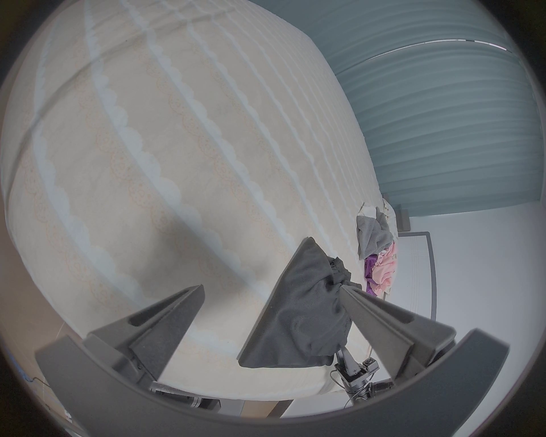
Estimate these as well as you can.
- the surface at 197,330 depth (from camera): 10.7 cm
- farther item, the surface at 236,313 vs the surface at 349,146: The surface at 349,146
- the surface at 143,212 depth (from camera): 9.1 cm
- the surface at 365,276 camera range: 51.2 cm
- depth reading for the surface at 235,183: 15.4 cm
